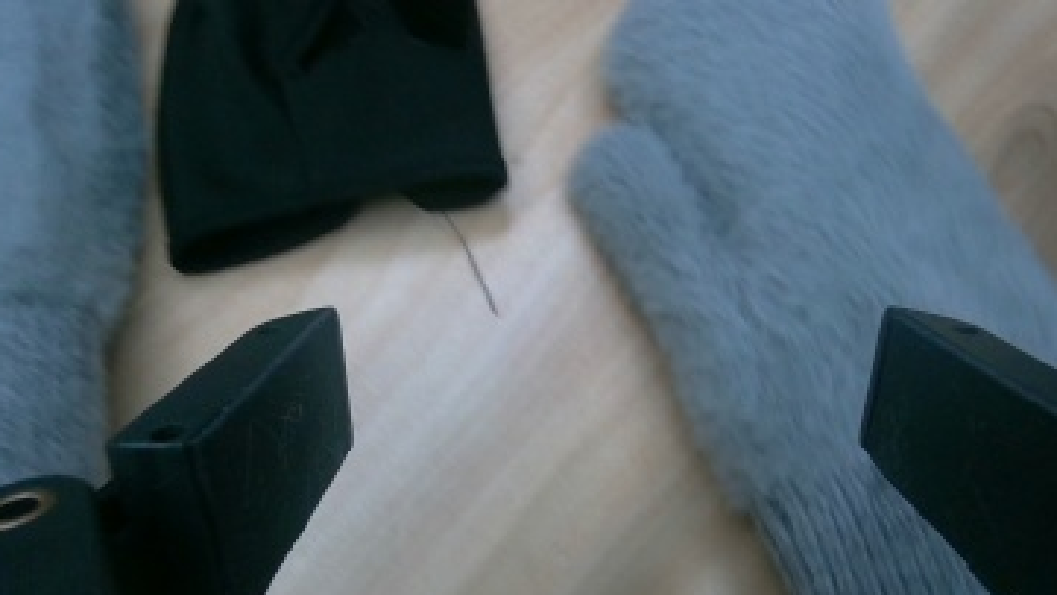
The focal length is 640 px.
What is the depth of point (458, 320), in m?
0.164
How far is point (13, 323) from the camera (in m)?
0.121
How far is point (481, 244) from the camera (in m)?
0.175
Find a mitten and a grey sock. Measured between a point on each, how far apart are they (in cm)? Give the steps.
Mitten: pixel (326, 95), depth ≈ 17.3 cm
Grey sock: pixel (786, 206), depth ≈ 16.3 cm
Difference in the image plane ≈ 12.7 cm
Depth difference = 17.3 − 16.3 = 1.0 cm
Total distance = √(difference in the image plane² + depth difference²) = √(12.7² + 1.0²) = 12.7 cm
